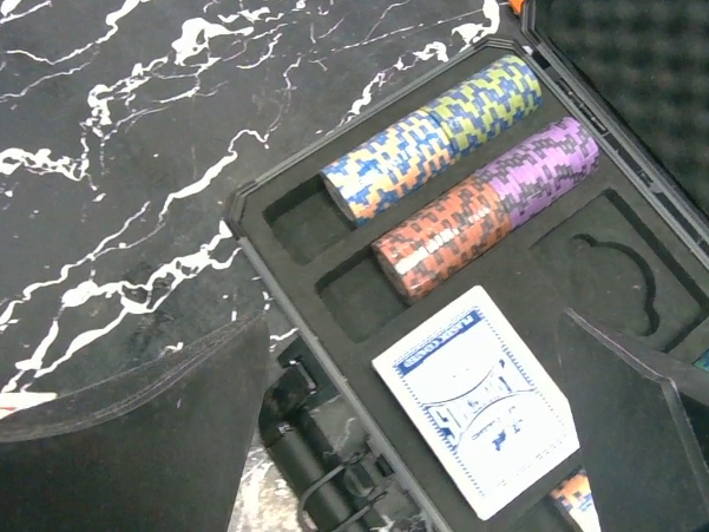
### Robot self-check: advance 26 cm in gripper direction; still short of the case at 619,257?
no

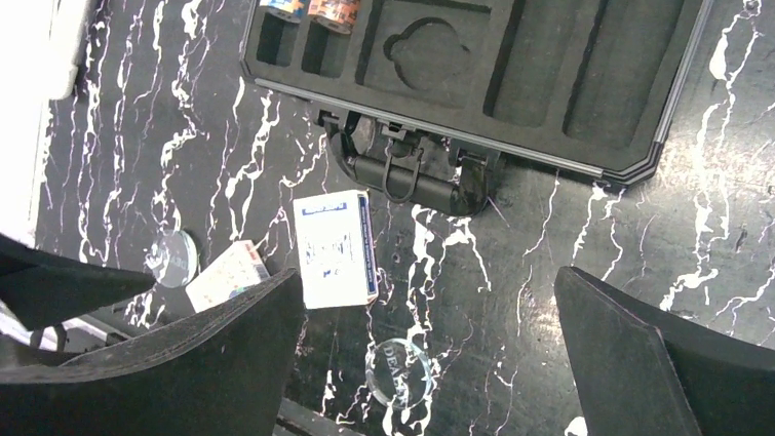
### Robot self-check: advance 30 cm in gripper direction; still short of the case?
no

